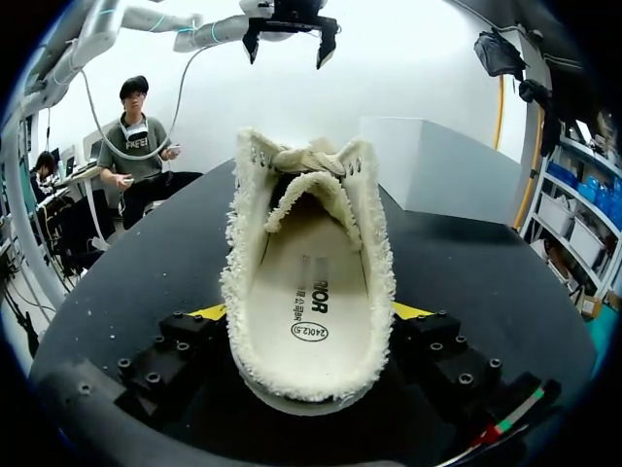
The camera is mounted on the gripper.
<question>Could you figure out which of pixel <385, 193> and the cream insole at <311, 292> is farther away?
1: pixel <385, 193>
2: the cream insole at <311, 292></question>
<answer>1</answer>
<question>does the camera sit more than 20 cm from pixel <189, 263>
1: Yes
2: No</question>
<answer>2</answer>
<question>How far back from the lens is pixel <436, 282>?
1: 47.6 cm
2: 15.5 cm
3: 83.4 cm
4: 27.2 cm</question>
<answer>2</answer>
<question>Find out if pixel <288, 277> is farther than 20 cm from the camera
1: No
2: Yes</question>
<answer>1</answer>
